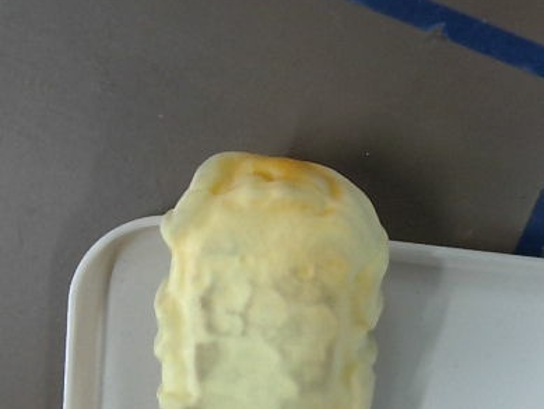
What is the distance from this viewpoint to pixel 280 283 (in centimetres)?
18.1

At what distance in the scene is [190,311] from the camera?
0.615 ft

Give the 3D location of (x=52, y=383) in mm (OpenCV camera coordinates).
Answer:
(-81, 66, 245)

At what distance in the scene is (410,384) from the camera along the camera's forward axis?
0.237 meters

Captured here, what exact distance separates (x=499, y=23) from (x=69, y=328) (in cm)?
18.0

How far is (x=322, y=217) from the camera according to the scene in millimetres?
181

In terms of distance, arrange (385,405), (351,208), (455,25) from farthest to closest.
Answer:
1. (385,405)
2. (455,25)
3. (351,208)

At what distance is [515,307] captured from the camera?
0.230 m

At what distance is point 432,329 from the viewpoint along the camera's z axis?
23.3 centimetres

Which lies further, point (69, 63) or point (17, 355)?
point (17, 355)

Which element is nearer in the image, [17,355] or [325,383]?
[325,383]

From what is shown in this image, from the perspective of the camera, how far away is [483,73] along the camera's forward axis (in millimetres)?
218

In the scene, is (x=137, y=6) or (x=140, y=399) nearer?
(x=137, y=6)

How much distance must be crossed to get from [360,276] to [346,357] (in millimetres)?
25

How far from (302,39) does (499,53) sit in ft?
0.219

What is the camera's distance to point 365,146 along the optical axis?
0.736 feet

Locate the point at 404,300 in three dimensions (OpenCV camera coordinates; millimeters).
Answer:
(48, 35, 231)

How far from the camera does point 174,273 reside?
7.51 inches

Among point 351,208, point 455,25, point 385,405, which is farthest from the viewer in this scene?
point 385,405

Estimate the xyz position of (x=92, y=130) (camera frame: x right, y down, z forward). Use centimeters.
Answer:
(-6.1, -2.5, 22.7)

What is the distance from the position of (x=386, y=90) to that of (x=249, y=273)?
0.083 metres

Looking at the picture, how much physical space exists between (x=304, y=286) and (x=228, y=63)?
0.276ft

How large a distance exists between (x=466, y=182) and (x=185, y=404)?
120 mm
